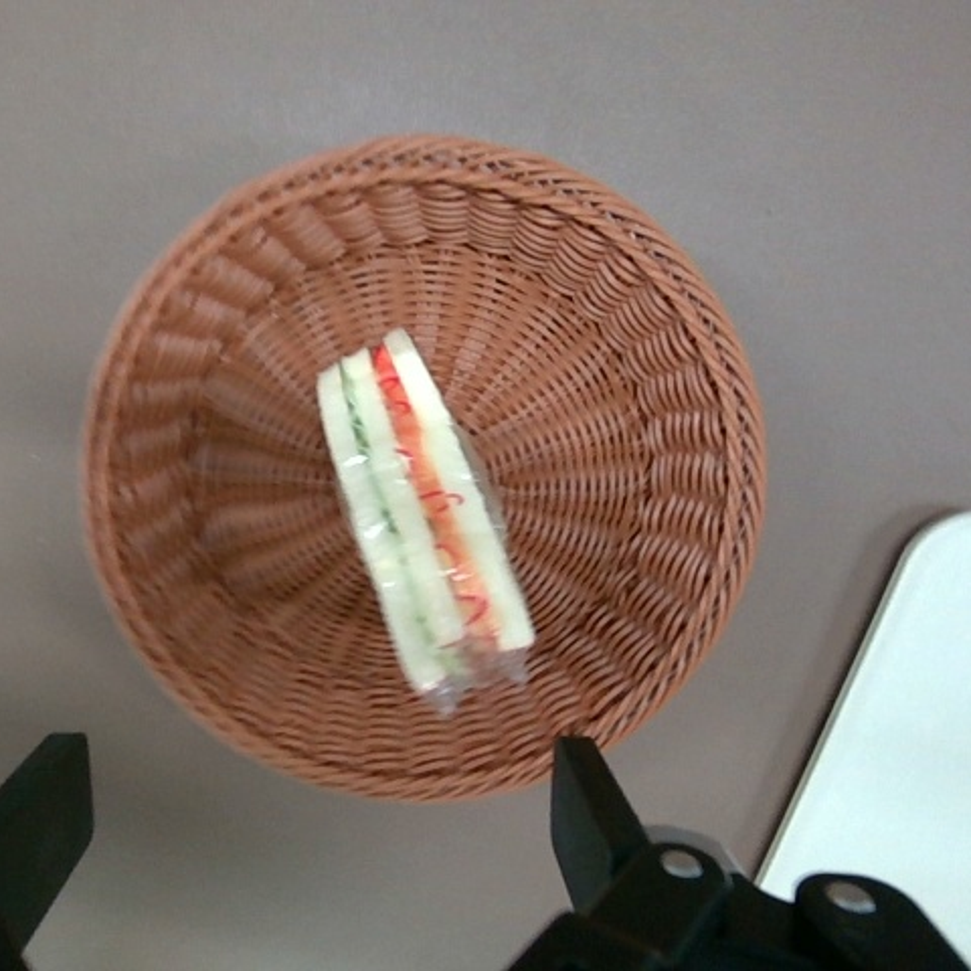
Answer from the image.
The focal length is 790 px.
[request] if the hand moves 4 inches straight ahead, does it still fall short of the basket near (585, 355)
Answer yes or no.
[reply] yes
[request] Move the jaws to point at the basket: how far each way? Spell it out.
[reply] four inches to the right / three inches up
